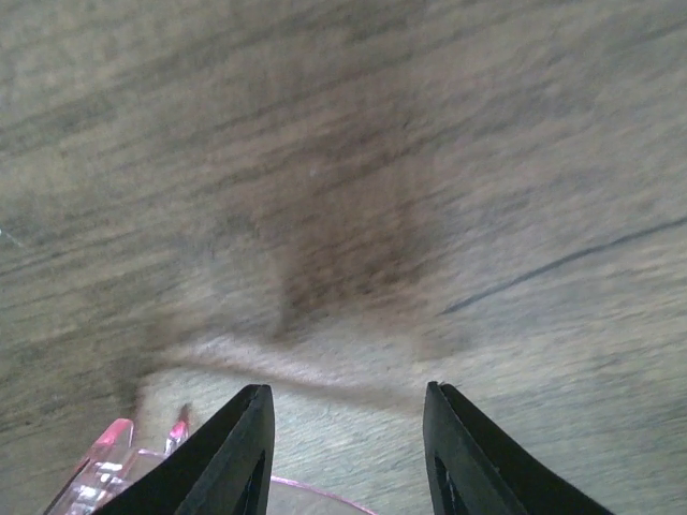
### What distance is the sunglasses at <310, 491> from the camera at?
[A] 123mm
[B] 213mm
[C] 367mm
[A]

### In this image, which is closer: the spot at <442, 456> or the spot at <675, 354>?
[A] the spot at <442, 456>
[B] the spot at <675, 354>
[A]

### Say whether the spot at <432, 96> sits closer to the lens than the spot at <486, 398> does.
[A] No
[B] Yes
[B]

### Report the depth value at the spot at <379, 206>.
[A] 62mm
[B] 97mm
[B]

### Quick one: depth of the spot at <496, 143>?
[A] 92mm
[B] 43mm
[A]

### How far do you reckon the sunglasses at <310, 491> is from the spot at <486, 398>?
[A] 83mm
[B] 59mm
[B]

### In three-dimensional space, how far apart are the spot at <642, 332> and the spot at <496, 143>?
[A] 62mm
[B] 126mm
[A]

